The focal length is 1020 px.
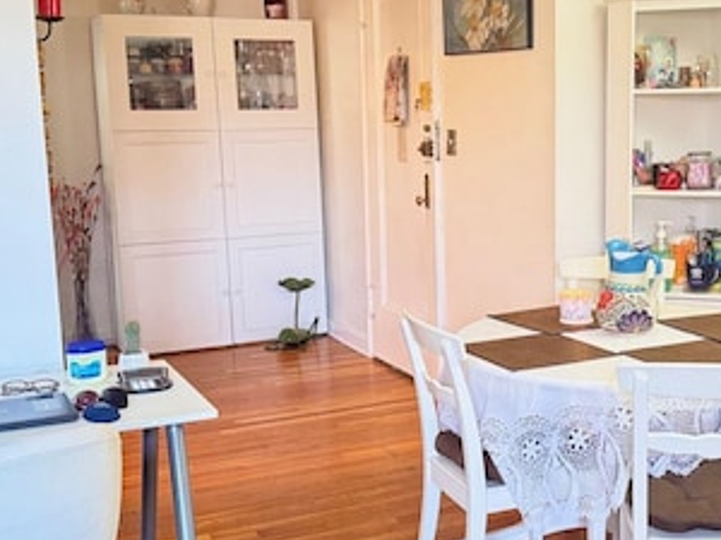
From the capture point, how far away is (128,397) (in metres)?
2.55

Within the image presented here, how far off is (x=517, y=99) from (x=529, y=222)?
0.50 m

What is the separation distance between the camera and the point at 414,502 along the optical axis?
3738 mm

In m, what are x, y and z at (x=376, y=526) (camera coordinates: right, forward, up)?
(0.06, 3.54, -0.88)

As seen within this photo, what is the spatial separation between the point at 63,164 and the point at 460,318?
2.79m

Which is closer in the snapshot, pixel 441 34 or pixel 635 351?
pixel 635 351

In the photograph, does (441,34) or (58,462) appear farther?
(441,34)

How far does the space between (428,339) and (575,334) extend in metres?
0.49

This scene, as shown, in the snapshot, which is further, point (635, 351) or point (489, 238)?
point (489, 238)

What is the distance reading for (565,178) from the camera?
3.92m

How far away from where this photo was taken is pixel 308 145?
6301mm

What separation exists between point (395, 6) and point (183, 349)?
240 centimetres

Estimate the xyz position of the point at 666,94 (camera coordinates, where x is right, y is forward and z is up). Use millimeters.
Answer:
(1147, 3730, 658)

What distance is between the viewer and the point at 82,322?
621cm

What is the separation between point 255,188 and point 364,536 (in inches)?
124

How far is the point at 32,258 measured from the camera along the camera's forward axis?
289 centimetres

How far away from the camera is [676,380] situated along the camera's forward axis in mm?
2142

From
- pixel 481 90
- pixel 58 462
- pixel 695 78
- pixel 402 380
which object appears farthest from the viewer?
pixel 402 380

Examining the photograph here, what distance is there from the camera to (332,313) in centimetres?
653

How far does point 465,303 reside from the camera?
186 inches

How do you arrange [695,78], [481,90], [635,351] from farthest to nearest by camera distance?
[481,90] > [695,78] > [635,351]

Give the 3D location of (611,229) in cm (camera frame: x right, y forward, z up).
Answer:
(97, 389, 16)

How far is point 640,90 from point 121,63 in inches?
126
